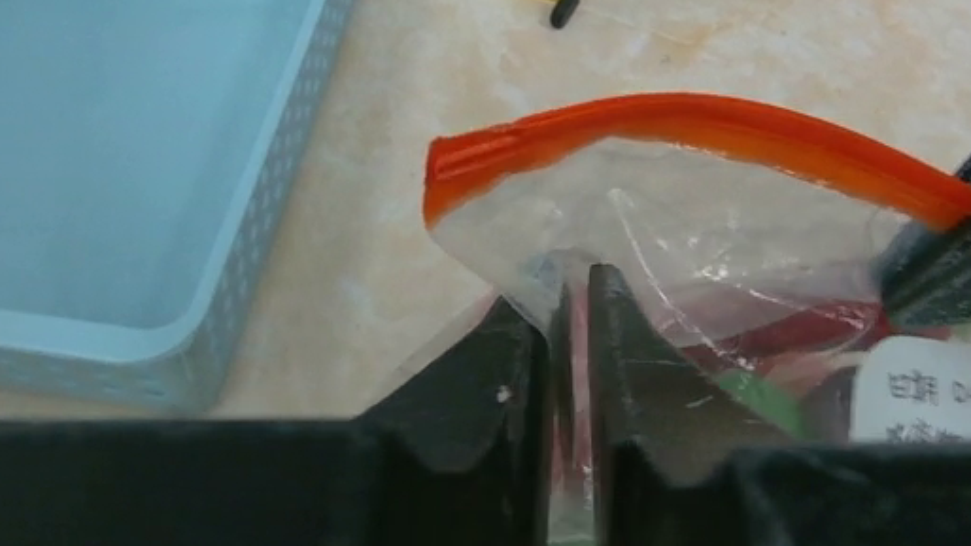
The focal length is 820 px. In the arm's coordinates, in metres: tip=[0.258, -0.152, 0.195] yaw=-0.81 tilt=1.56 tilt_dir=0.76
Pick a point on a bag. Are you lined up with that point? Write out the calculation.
Bag: at (698, 235)
Spot straight below the gripper: (566, 284)
Error right in the image ≈ 0.022 m
Error up in the image ≈ 0.005 m
Image right, in the arm's axes = (cos(yaw), sin(yaw)) = (cos(-0.81), sin(-0.81)) = (0.689, -0.724)
Image up, in the arm's axes = (-sin(yaw), cos(yaw)) = (0.724, 0.689)
Move = error right × image right + error up × image up = 0.022 × (0.689, -0.724) + 0.005 × (0.724, 0.689) = (0.019, -0.012) m
Goal = tip + move = (0.258, -0.152) + (0.019, -0.012) = (0.277, -0.164) m
Length of the move = √(0.019² + (-0.012)²) = 0.022 m
Lined up (within 0.02 m)? 0.022 ≥ 0.02, so no
